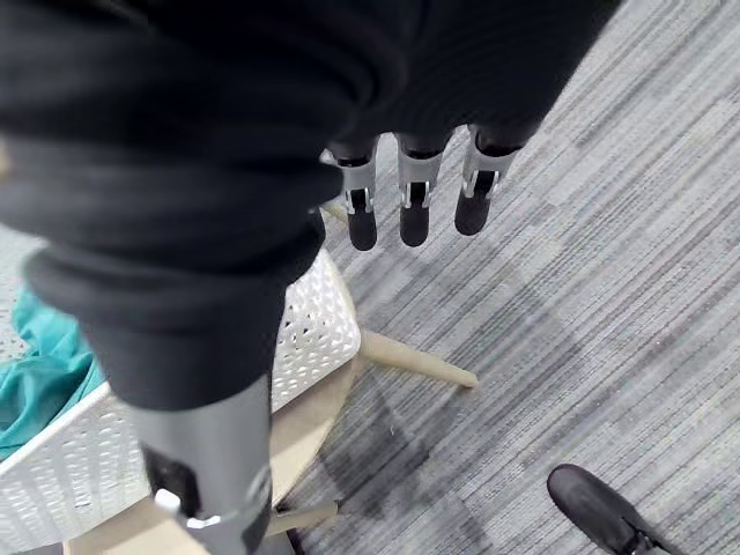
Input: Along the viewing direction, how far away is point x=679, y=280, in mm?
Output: 693 millimeters
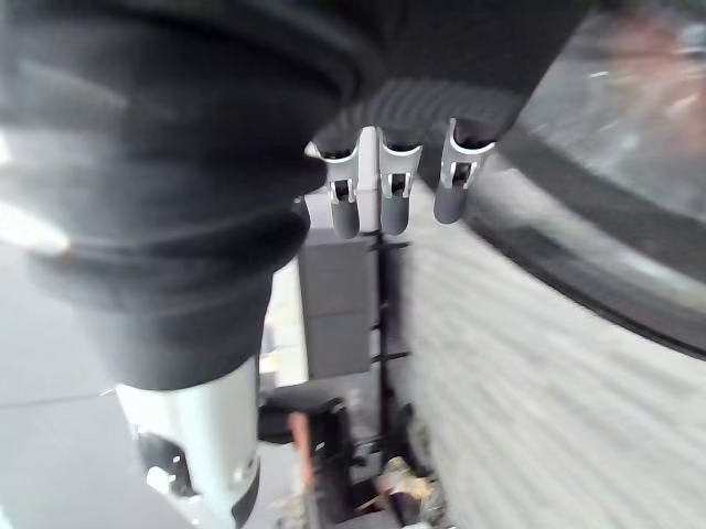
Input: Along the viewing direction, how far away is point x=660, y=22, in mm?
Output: 180 millimeters
